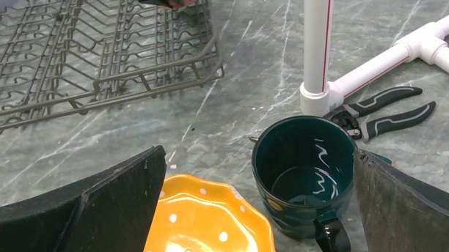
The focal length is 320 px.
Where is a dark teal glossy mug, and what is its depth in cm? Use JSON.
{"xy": [305, 176], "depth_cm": 33.4}
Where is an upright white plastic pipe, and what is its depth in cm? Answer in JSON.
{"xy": [319, 14], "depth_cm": 27.0}
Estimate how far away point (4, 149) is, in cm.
40.4
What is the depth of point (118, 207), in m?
0.105
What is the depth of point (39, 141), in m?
0.408
